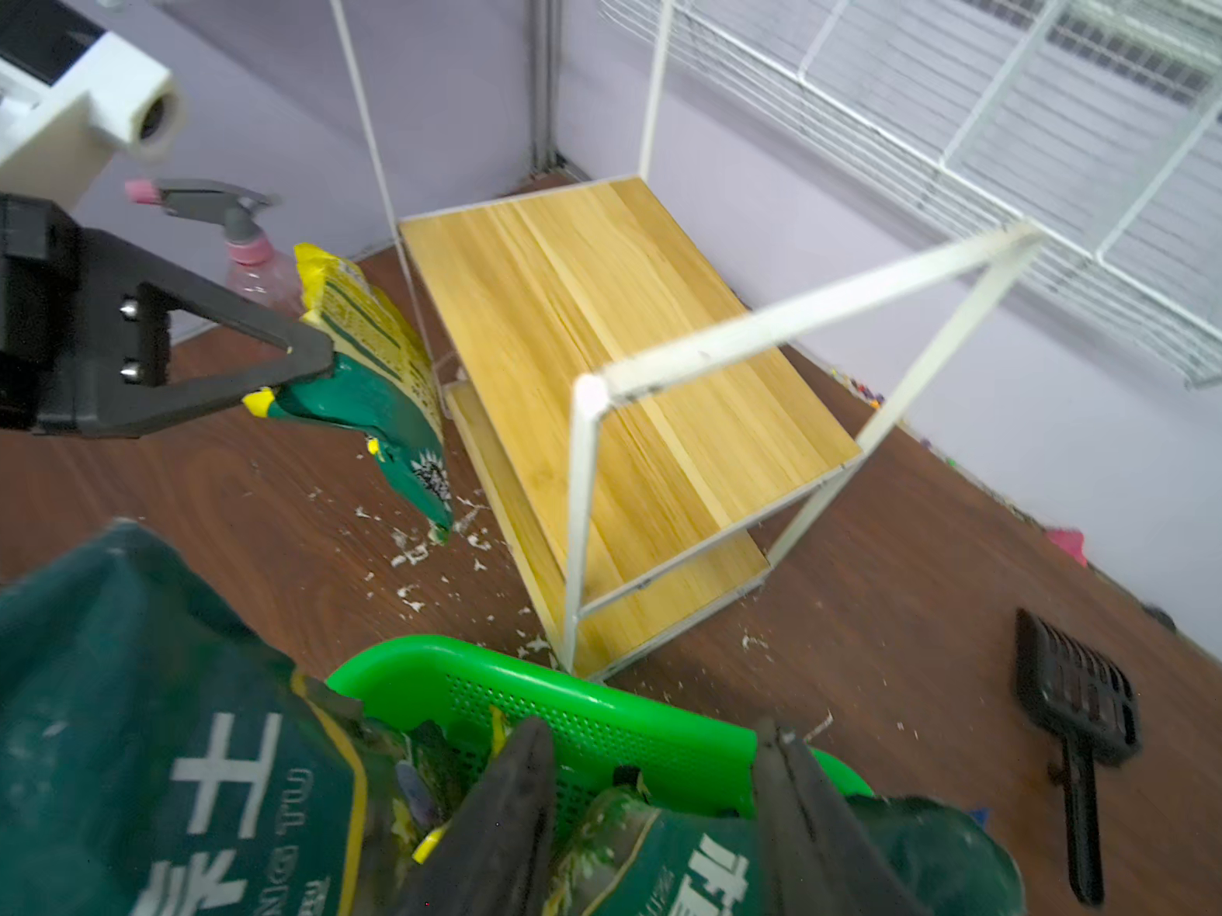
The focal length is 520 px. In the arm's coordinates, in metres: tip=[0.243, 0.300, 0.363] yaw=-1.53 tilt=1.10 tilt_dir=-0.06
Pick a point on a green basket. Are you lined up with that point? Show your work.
Green basket: at (546, 695)
Going straight down, the gripper lands at: (565, 829)
Error right in the picture ~ -0.022 m
Error up in the picture ~ 0.063 m
Picture right, in the arm's axes = (cos(yaw), sin(yaw)) = (cos(-1.53), sin(-1.53)) = (0.041, -0.999)
Picture up, in the arm's axes = (-sin(yaw), cos(yaw)) = (0.999, 0.041)
Move = error right * picture right + error up * picture up = -0.022 * (0.041, -0.999) + 0.063 * (0.999, 0.041) = (0.062, 0.025) m
New position = tip + move = (0.243, 0.300) + (0.062, 0.025) = (0.305, 0.325) m
Distance to move = sqrt(0.062**2 + 0.025**2) = 0.067 m
Lined up (within 0.02 m)? 0.067 >= 0.02, so no
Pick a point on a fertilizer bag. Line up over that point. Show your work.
Fertilizer bag: at (376, 362)
Going straight down, the gripper lands at: (565, 829)
Error right in the picture ~ -0.121 m
Error up in the picture ~ 0.170 m
Picture right, in the arm's axes = (cos(yaw), sin(yaw)) = (cos(-1.53), sin(-1.53)) = (0.041, -0.999)
Picture up, in the arm's axes = (-sin(yaw), cos(yaw)) = (0.999, 0.041)
Move = error right * picture right + error up * picture up = -0.121 * (0.041, -0.999) + 0.170 * (0.999, 0.041) = (0.165, 0.128) m
New position = tip + move = (0.243, 0.300) + (0.165, 0.128) = (0.408, 0.428) m
Distance to move = sqrt(0.165**2 + 0.128**2) = 0.209 m
Lined up already (within 0.02 m)? 0.209 >= 0.02, so no
